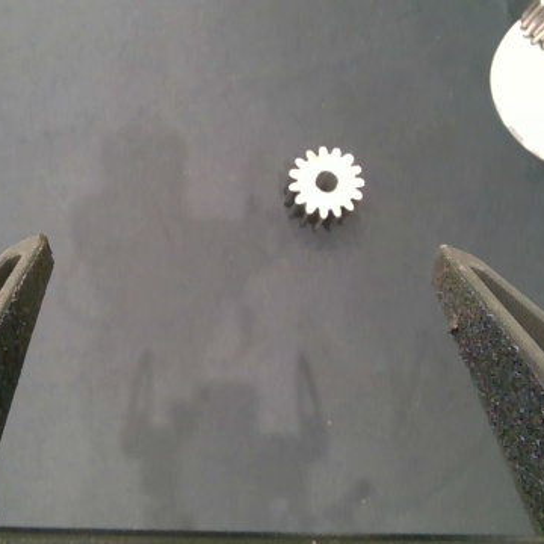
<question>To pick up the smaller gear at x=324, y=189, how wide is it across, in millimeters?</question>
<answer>48 millimeters</answer>
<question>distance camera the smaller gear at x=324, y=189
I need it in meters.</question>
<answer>0.349 meters</answer>
